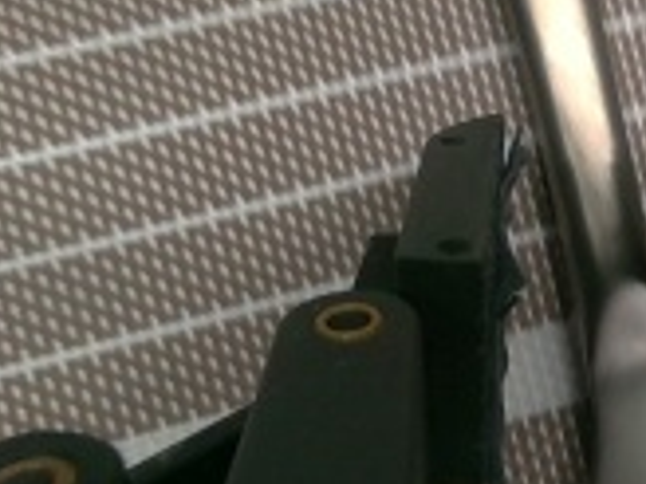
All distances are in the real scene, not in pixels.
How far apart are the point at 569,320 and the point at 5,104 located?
7.8 centimetres

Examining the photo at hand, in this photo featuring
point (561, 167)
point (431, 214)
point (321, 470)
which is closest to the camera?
point (321, 470)

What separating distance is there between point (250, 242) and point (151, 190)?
14 mm

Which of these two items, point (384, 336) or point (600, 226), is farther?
point (600, 226)

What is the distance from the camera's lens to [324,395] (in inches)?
2.56

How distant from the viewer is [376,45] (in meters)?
0.116

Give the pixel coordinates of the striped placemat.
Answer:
(163, 100)

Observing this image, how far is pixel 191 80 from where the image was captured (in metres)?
0.118

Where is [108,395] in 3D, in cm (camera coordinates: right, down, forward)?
(-2.6, 1.9, 11.9)

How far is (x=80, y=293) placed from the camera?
0.119 m

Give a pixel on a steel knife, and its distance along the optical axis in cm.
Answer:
(581, 194), 9.7 cm

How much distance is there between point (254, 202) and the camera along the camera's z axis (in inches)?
4.61

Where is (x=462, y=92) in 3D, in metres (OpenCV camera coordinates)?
(0.019, -0.020, 0.115)

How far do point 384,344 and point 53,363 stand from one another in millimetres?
63

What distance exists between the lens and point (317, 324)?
0.073 meters

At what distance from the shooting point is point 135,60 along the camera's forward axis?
0.388 ft

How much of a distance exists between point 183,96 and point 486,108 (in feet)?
0.132

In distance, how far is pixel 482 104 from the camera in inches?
4.51

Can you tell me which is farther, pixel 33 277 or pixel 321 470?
pixel 33 277
